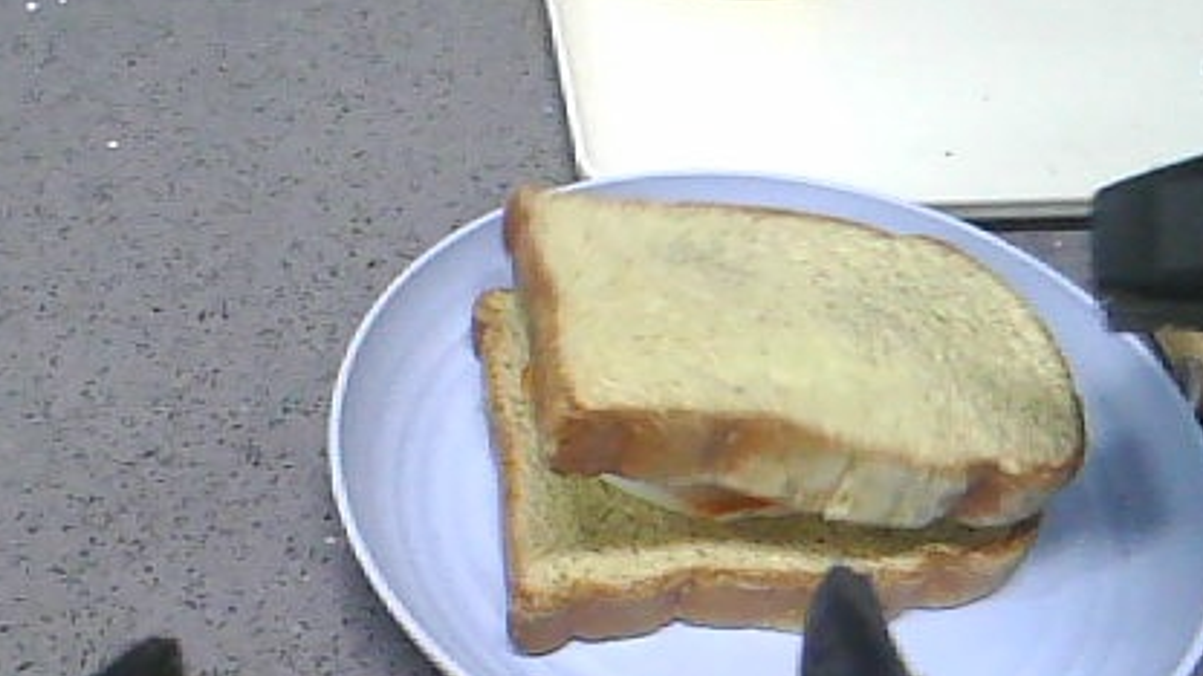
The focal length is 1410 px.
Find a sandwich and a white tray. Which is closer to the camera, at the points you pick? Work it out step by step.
Sandwich: pixel (744, 400), depth ≈ 32.5 cm
White tray: pixel (1045, 30), depth ≈ 57.6 cm
Compare the depths: 32.5 < 57.6
Closer: sandwich
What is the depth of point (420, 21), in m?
0.566
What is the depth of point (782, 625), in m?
0.350
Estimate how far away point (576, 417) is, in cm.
31.1
